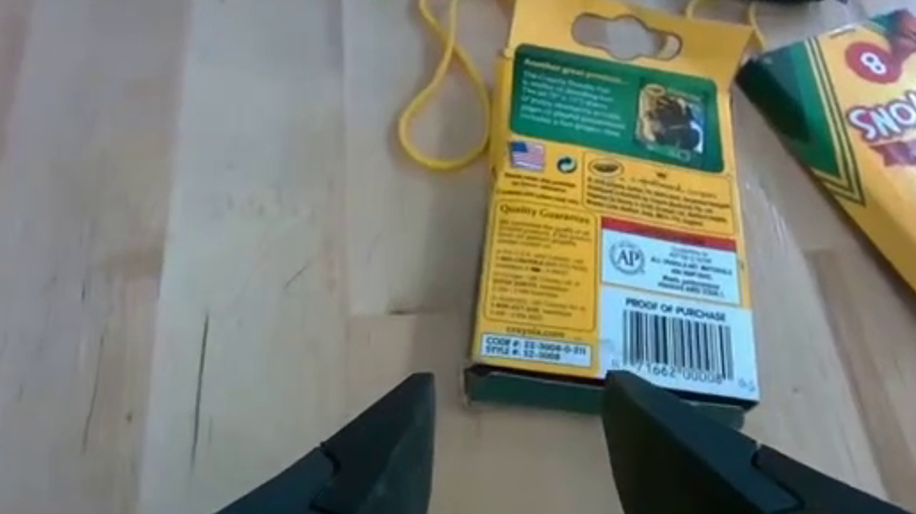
Question: How far is it, along the gripper's heading, from the fingertips to the crayon box at (618, 224) (mm)? Digits only.
Answer: 51

